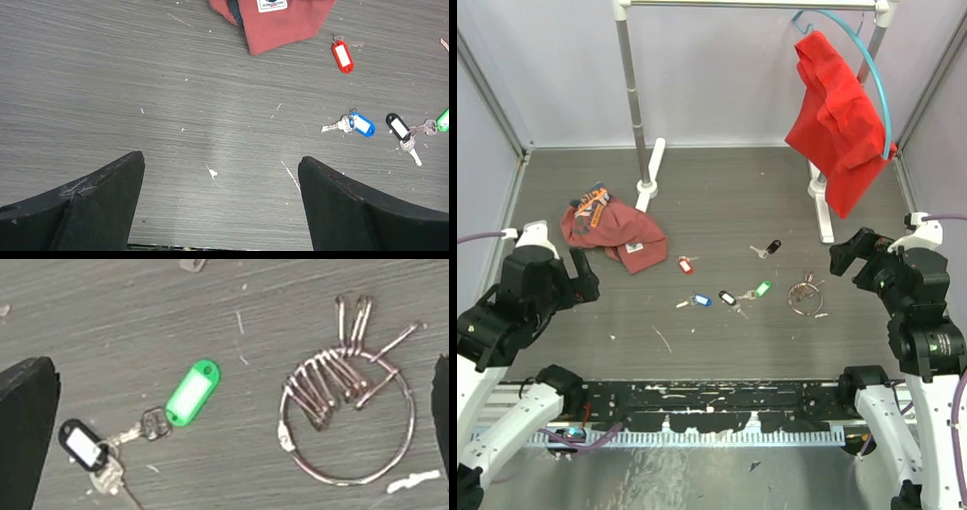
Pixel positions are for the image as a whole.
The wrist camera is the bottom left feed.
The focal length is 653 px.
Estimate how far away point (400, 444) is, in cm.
38.1
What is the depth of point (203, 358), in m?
0.442
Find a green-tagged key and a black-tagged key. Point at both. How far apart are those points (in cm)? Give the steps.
Green-tagged key: pixel (194, 391), depth ≈ 43.7 cm
Black-tagged key: pixel (81, 443), depth ≈ 45.8 cm
Difference across the image ≈ 9.1 cm
Depth difference = 45.8 - 43.7 = 2.1 cm
Straight-line distance = sqrt(difference across the image^2 + depth difference^2) = sqrt(9.1^2 + 2.1^2) = 9.3 cm
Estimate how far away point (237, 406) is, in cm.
42.5
